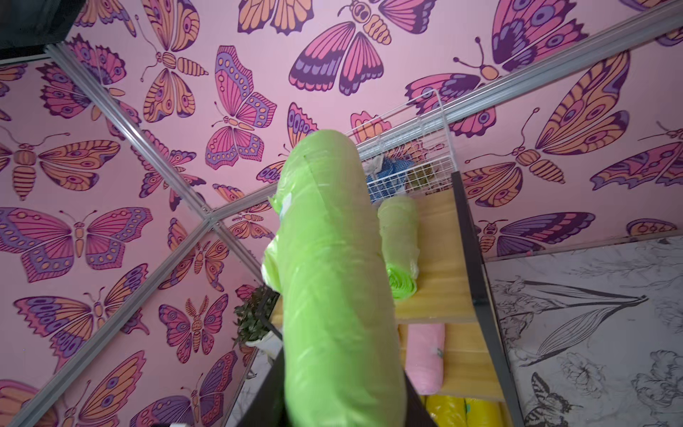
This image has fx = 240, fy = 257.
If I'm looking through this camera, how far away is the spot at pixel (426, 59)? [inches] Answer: 17.6 in from the camera.
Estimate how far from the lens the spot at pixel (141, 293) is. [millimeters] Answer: Close to 624 mm.
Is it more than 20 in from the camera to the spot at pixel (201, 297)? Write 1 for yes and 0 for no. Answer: 1
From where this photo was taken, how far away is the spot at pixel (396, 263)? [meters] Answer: Approximately 0.250 m.
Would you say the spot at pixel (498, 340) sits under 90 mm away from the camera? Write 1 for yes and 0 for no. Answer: 0
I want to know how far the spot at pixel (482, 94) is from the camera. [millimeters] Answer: It's roughly 421 mm from the lens.
